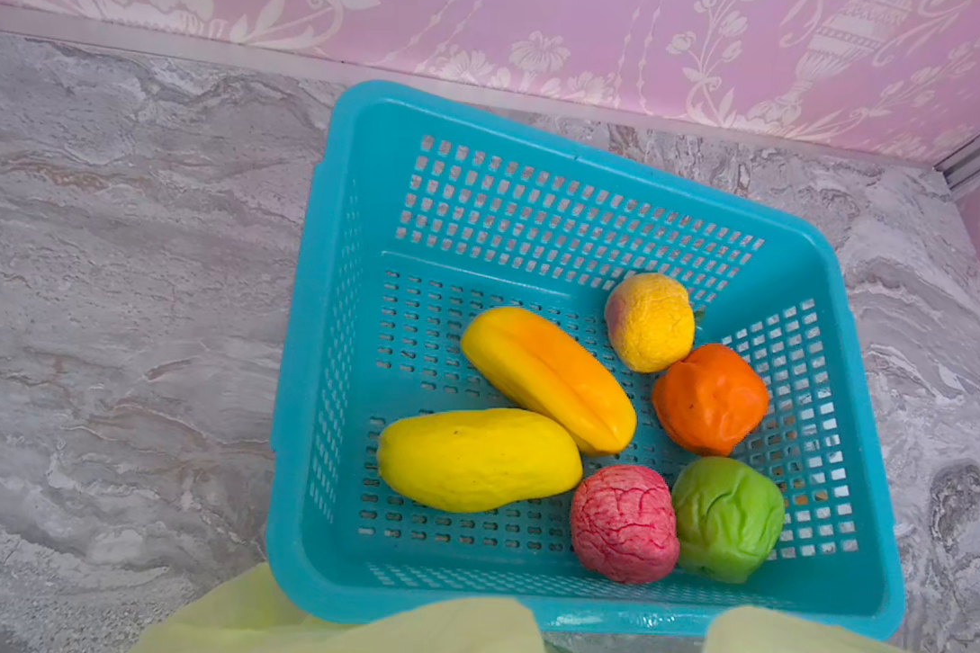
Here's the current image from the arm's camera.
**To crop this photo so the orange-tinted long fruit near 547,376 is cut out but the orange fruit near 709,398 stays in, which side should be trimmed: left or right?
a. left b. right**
a

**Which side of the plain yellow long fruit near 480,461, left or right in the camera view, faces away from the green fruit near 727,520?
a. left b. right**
a

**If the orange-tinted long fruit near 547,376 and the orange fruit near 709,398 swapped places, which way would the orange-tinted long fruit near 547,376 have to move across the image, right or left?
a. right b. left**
a

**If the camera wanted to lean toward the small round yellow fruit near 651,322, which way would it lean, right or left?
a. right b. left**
a

